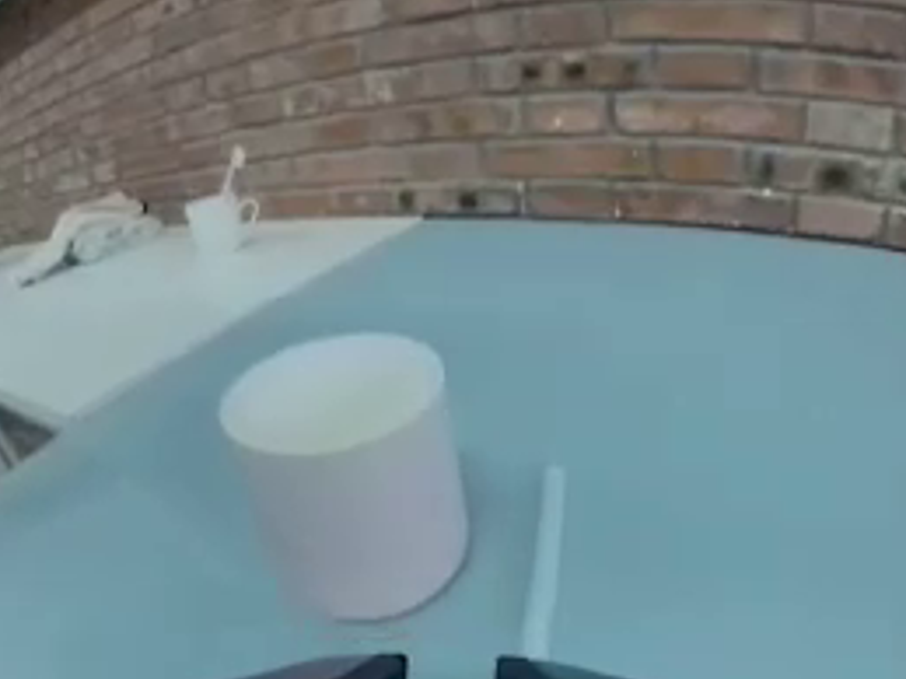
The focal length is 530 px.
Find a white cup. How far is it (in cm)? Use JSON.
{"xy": [348, 470], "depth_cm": 16.1}
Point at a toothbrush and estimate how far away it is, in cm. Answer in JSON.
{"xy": [540, 603], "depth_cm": 19.3}
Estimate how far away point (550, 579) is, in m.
0.202
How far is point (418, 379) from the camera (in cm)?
17.7
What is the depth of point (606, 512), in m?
0.230
